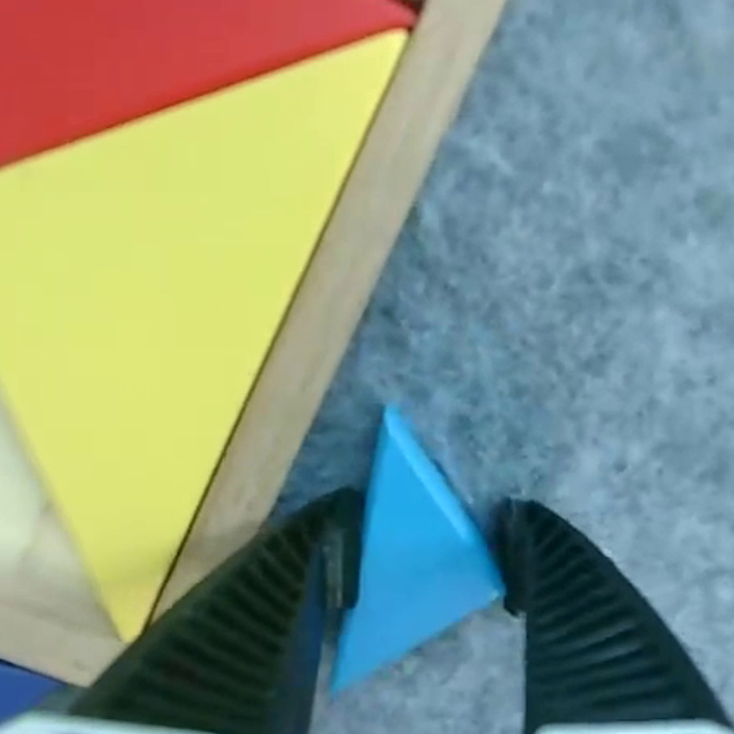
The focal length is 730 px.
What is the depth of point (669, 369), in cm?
11.7
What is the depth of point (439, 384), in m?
0.116
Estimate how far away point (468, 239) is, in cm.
11.2
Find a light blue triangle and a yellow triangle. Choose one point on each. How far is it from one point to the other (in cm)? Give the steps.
Light blue triangle: at (429, 574), depth ~ 11.1 cm
Yellow triangle: at (122, 265), depth ~ 10.2 cm
Offset in the image plane ~ 6.2 cm
Depth offset = 11.1 - 10.2 = 0.9 cm
Distance = sqrt(offset in the image plane**2 + depth offset**2) = sqrt(6.2**2 + 0.9**2) = 6.3 cm
